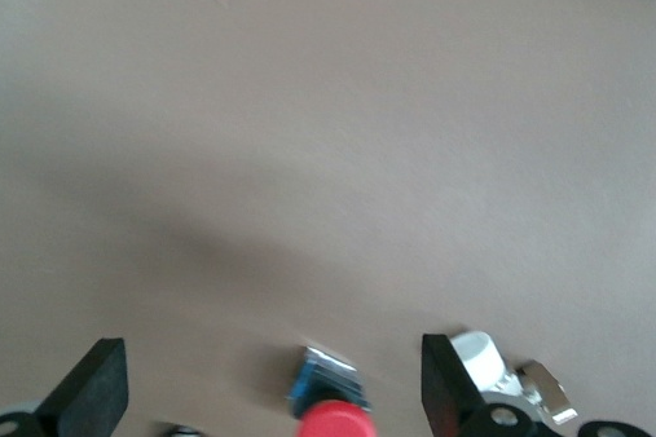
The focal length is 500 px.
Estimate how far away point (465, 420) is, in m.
0.11
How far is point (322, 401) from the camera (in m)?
0.28
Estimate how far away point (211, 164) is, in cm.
31.5
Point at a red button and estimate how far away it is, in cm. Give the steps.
Pixel: (337, 433)
Edge pixels: (298, 431), (375, 431)
Span in pixels = 375 − 298 = 77 px
Real span ≈ 4.0 cm
Distance from the camera = focal length × real span ÷ span in pixels = 500 × 4.0 ÷ 77 = 26.0 cm
